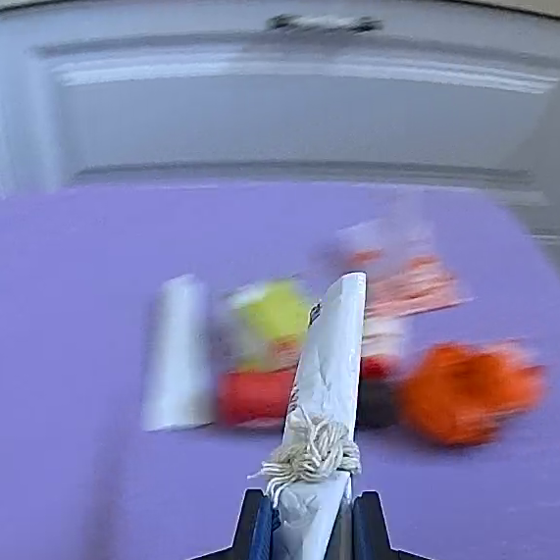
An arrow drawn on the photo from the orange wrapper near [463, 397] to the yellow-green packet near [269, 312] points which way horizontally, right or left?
Left.

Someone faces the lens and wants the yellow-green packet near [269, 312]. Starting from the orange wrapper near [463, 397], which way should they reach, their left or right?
Right.

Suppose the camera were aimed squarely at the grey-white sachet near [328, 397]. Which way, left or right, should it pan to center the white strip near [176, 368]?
Left.

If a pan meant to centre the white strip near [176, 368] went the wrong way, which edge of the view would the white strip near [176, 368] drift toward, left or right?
Left.

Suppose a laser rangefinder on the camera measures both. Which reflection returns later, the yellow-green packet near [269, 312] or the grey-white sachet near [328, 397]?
The yellow-green packet.

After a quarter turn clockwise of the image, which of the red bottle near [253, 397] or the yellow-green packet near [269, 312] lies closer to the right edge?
The yellow-green packet.

